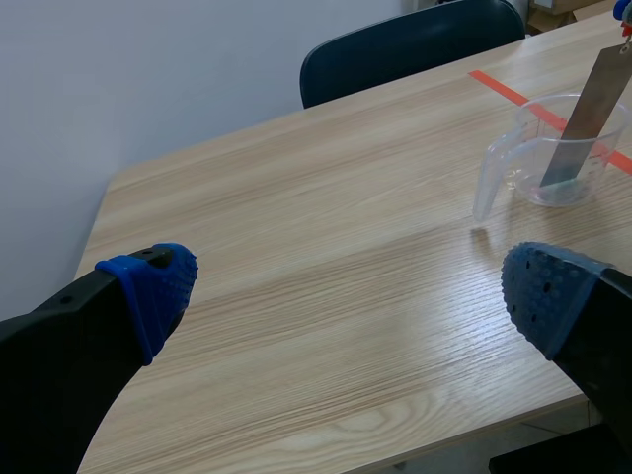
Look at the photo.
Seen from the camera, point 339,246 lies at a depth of 0.433 metres.
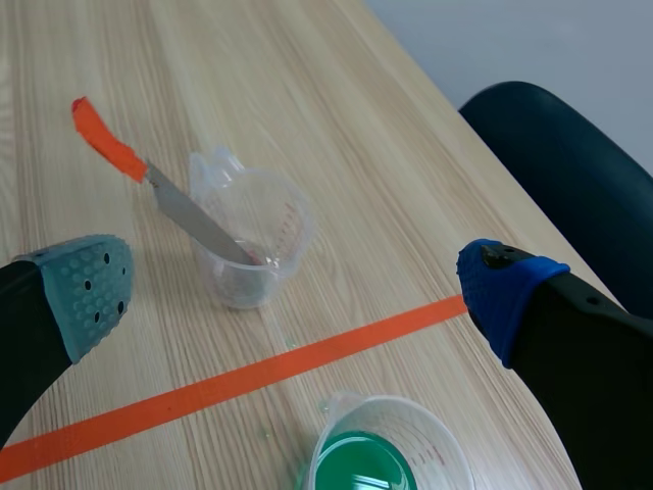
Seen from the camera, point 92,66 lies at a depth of 0.467 metres.
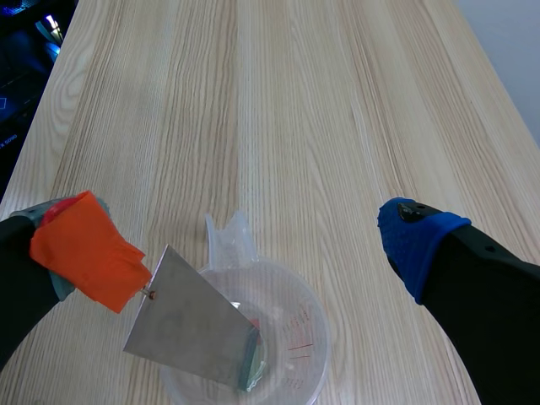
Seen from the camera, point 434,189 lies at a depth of 0.366 metres.
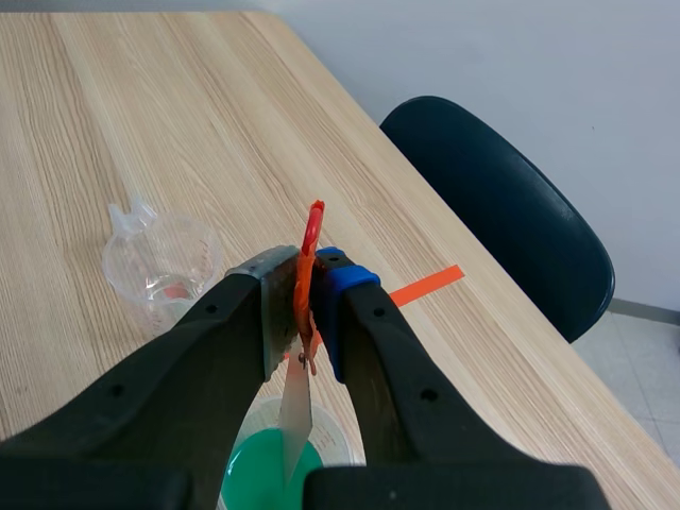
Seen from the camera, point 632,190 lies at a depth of 1.114 metres.
